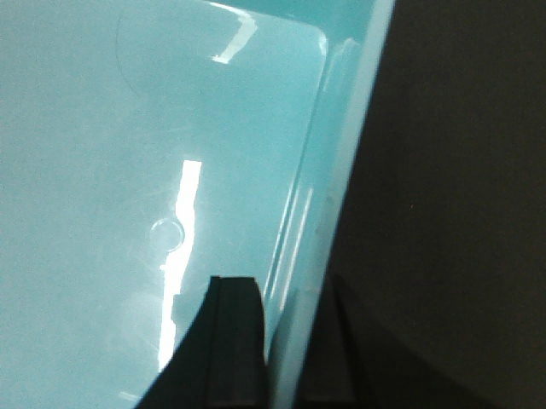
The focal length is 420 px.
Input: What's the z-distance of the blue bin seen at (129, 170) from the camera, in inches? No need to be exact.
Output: 7 inches or so.
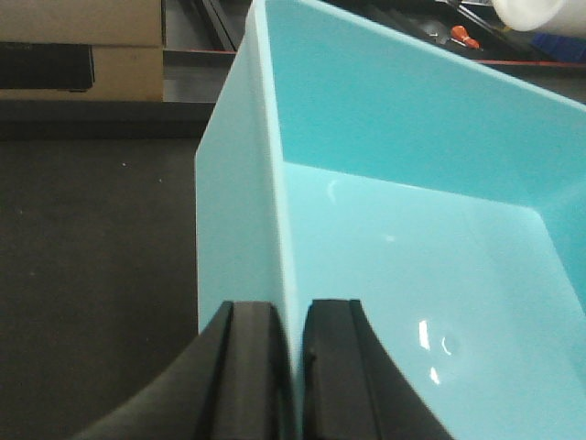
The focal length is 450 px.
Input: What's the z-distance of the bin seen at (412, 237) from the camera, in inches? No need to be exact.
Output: 11 inches or so.
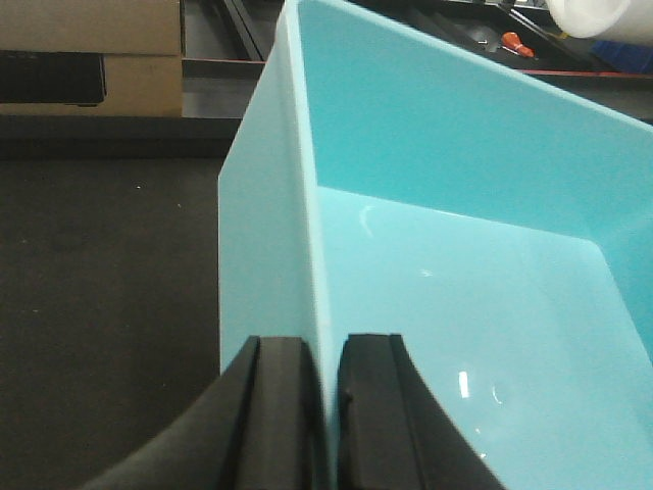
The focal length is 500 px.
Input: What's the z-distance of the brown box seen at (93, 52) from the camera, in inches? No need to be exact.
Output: 27 inches or so.
